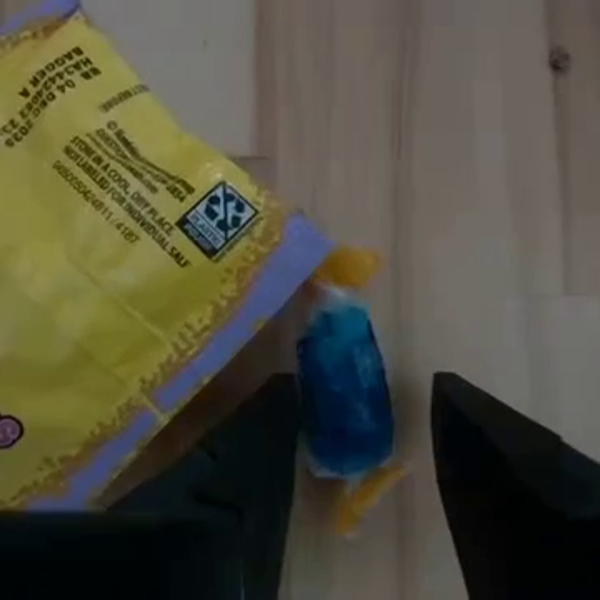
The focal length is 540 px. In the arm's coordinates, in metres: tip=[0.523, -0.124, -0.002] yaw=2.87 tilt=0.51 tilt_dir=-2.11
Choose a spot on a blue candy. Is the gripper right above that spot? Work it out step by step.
Blue candy: pixel (344, 397)
Where the gripper would land: (350, 394)
Error right in the image: about -0.002 m
Error up in the image: about -0.001 m
Image right, in the arm's axes = (cos(yaw), sin(yaw)) = (cos(2.87), sin(2.87)) = (-0.963, 0.268)
Image up, in the arm's axes = (-sin(yaw), cos(yaw)) = (-0.268, -0.963)
Move = error right * image right + error up * image up = -0.002 * (-0.963, 0.268) + (-0.001) * (-0.268, -0.963) = (0.002, 0.000) m
Target = tip + move = (0.523, -0.124) + (0.002, 0.000) = (0.525, -0.124) m
Distance to move = sqrt(0.002^2 + 0.000^2) = 0.002 m
Lined up (within 0.02 m)? 0.002 < 0.02, so yes
